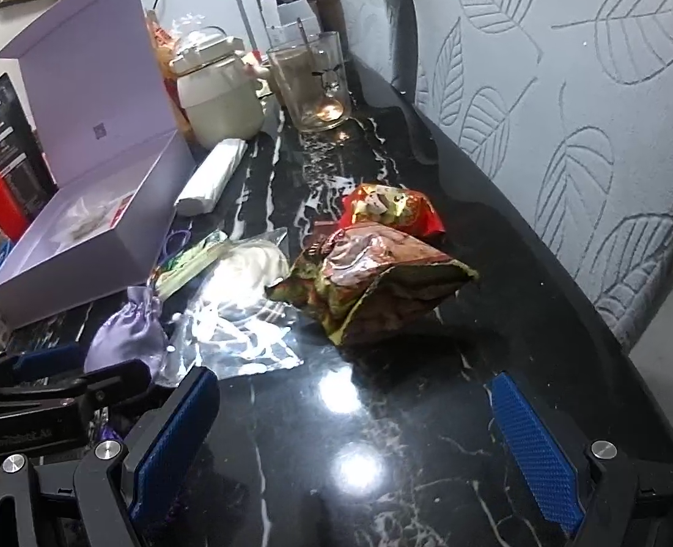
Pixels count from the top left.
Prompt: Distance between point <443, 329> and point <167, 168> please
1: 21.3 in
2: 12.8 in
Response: 2

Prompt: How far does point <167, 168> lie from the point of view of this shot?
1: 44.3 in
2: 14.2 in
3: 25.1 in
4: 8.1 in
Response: 2

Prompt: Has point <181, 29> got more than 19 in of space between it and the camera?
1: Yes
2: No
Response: 1

